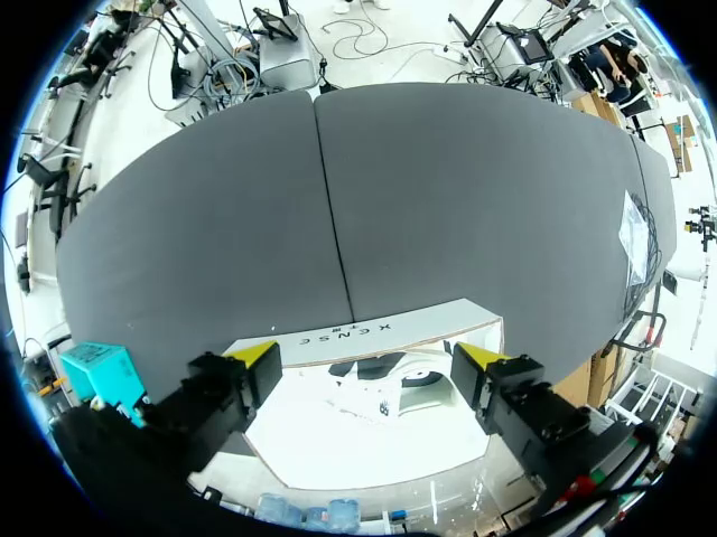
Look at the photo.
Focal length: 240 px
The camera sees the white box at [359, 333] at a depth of 29.6 cm.
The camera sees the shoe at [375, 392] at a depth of 24.2 cm.
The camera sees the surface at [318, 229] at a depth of 32.4 cm.
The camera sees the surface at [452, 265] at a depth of 33.8 cm.
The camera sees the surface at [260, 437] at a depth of 27.9 cm.
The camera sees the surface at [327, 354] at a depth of 25.3 cm.
